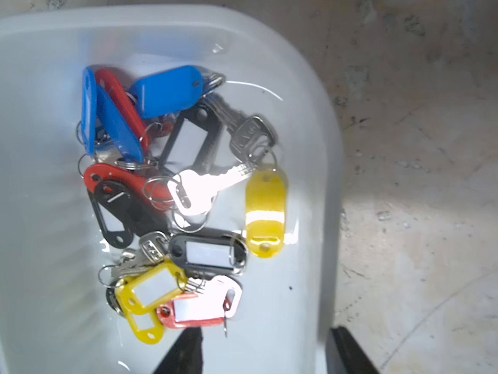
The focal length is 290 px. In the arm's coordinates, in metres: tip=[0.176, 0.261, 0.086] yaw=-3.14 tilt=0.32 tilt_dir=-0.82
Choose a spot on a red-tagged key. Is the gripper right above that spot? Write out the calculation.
Red-tagged key: at (103, 76)
Going straight down, the gripper lands at: (282, 246)
Offset right in the image ≈ -0.096 m
Offset up in the image ≈ 0.086 m
Image right, in the arm's axes = (cos(yaw), sin(yaw)) = (cos(-3.14), sin(-3.14)) = (-1.000, -0.002)
Image up, in the arm's axes = (-sin(yaw), cos(yaw)) = (0.002, -1.000)
Move = offset right × image right + offset up × image up = -0.096 × (-1.000, -0.002) + 0.086 × (0.002, -1.000) = (0.096, -0.086) m
Goal = tip + move = (0.176, 0.261) + (0.096, -0.086) = (0.272, 0.175) m
Length of the move = √(0.096² + (-0.086)²) = 0.129 m
Lined up (within 0.02 m)? 0.129 ≥ 0.02, so no
